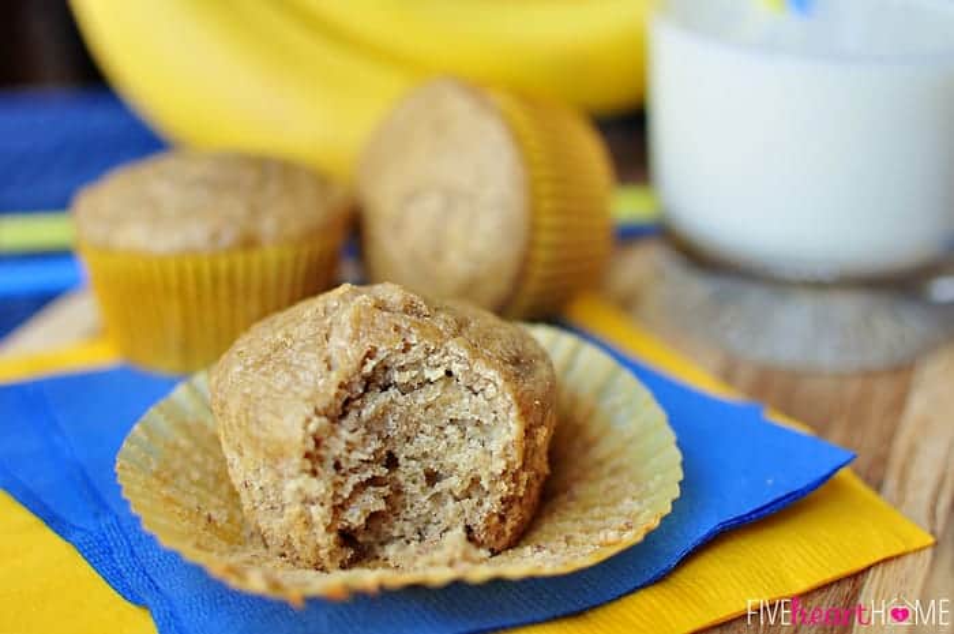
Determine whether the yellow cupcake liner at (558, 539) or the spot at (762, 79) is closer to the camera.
yellow cupcake liner at (558, 539)
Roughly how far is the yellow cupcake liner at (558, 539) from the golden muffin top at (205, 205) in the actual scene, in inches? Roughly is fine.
6
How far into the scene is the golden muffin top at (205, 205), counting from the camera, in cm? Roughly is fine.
42
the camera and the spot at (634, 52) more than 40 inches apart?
No
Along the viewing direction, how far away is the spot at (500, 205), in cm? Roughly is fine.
43
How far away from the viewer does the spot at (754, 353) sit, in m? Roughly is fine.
0.44
